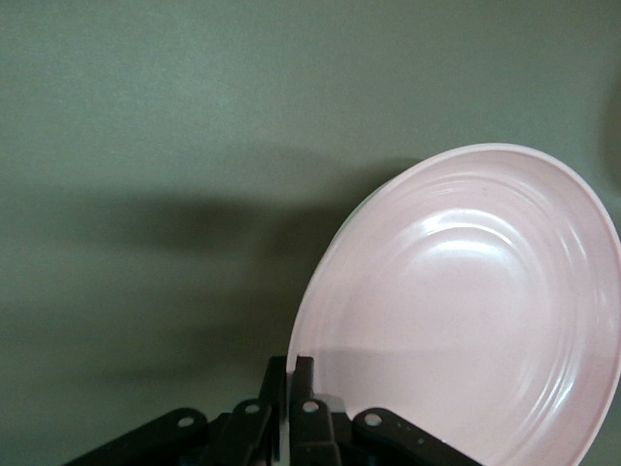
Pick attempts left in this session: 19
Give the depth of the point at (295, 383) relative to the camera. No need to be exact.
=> Approx. 14 cm
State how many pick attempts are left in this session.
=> 19 pick attempts
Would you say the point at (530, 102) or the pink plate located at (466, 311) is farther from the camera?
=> The point at (530, 102)
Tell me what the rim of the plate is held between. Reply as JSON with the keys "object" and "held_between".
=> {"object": "plate", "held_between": "black gripper fingers"}
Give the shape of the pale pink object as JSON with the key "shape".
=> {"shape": "round"}
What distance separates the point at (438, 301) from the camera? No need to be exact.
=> Approx. 19 cm
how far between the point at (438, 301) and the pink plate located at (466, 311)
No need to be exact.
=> Approx. 2 cm
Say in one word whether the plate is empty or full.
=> Empty
